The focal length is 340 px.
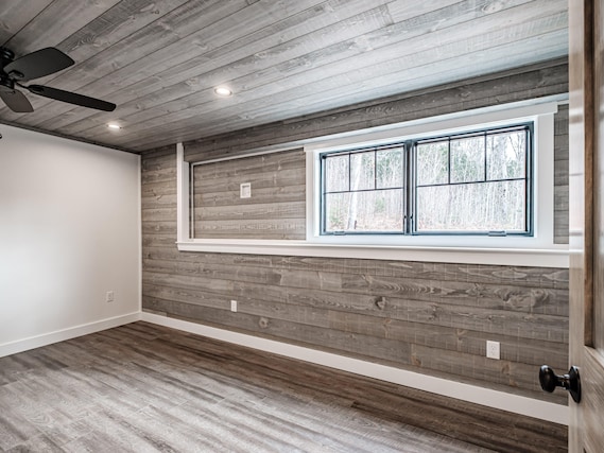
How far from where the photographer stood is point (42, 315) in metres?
3.57

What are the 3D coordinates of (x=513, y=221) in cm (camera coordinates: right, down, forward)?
(151, -4, 251)

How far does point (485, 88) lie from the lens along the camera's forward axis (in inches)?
96.2

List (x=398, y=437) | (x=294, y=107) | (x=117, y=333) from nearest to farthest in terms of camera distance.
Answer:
1. (x=398, y=437)
2. (x=294, y=107)
3. (x=117, y=333)

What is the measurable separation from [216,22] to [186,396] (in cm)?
249

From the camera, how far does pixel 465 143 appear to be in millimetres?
2687

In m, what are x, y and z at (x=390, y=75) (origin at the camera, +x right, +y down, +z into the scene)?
(0.61, -1.04, 2.39)

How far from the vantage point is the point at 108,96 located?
2.67 meters

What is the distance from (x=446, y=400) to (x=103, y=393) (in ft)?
8.39

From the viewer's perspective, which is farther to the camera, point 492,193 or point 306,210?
point 306,210

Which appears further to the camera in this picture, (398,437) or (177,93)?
(177,93)

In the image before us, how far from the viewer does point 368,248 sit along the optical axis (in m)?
2.89

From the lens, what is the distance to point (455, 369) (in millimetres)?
2555

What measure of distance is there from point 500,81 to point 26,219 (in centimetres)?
444

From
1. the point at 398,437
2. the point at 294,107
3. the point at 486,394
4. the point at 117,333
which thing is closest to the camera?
the point at 398,437

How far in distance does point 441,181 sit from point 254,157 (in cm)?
190

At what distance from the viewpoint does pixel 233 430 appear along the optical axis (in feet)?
6.95

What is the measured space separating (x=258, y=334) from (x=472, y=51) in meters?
3.01

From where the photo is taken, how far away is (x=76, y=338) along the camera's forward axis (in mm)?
3764

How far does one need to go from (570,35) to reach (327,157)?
8.46 ft

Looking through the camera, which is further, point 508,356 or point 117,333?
point 117,333

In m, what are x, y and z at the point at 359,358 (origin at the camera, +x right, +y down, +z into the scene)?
(0.49, 1.13, 2.95)

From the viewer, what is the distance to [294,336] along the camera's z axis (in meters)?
3.30
